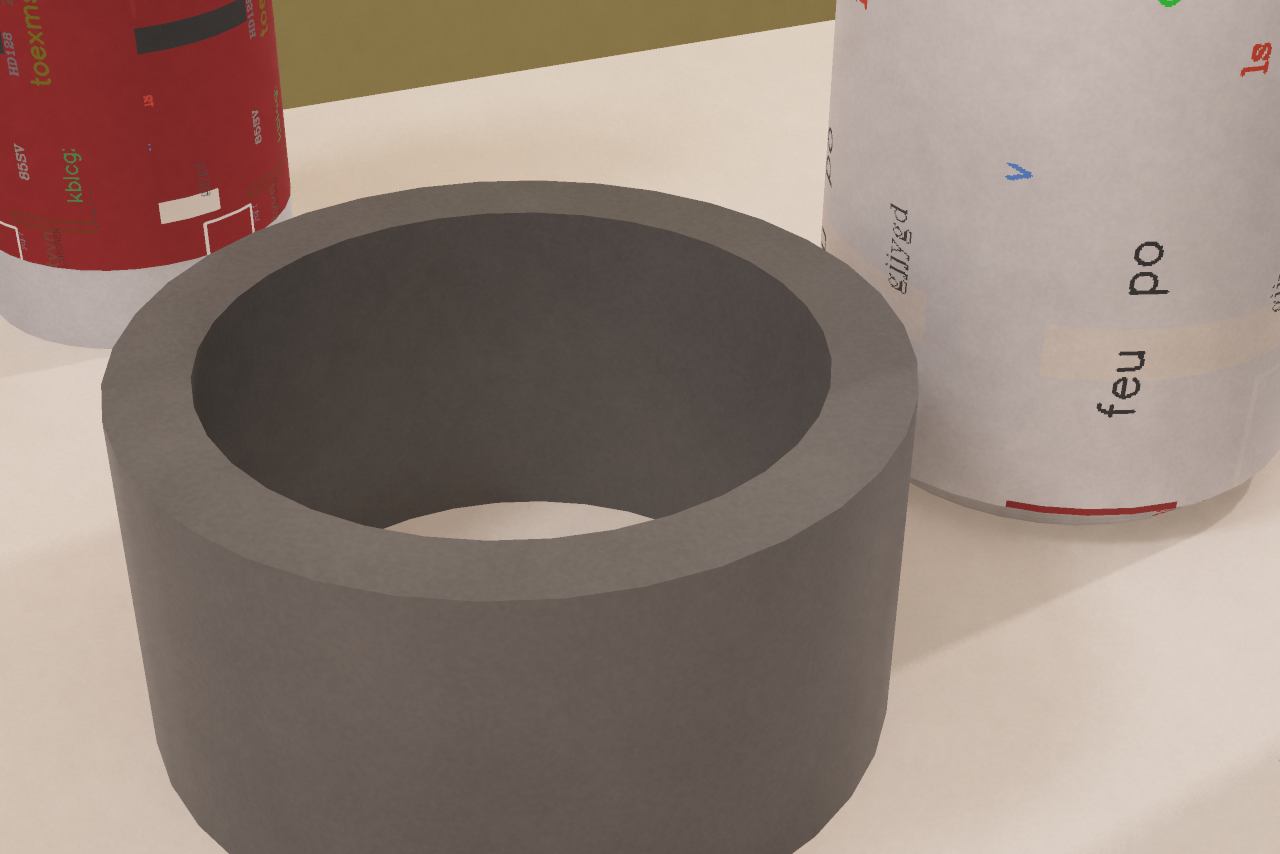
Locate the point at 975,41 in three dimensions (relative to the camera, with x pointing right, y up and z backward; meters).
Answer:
(0.043, 0.049, -0.245)

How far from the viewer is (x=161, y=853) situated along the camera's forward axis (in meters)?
0.23

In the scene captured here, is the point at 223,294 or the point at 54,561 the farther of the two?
the point at 54,561

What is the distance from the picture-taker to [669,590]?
193 mm

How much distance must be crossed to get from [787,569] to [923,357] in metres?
0.08

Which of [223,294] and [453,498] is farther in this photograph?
[453,498]

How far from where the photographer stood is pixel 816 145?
0.40 meters

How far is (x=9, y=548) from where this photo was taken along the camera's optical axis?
0.907 ft

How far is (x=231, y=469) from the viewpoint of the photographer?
8.20 inches

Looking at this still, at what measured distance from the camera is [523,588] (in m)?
0.19

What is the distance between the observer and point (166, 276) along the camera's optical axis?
12.57 inches

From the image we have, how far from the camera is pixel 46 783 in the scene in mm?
236

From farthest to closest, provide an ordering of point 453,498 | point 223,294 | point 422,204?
point 453,498 > point 422,204 > point 223,294

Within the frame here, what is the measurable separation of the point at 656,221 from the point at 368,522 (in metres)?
0.06

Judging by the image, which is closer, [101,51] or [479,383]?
[479,383]

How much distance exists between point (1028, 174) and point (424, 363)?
0.09m

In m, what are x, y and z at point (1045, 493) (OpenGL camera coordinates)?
(0.058, -0.009, -0.274)

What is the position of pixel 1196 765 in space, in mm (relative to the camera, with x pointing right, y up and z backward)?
(70, -42, -240)

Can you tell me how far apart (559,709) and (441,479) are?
9.0cm

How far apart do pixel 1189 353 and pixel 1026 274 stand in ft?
0.09

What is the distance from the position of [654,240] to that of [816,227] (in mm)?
111

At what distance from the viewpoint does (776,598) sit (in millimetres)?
202

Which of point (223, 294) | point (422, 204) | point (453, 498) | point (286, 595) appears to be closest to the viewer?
point (286, 595)
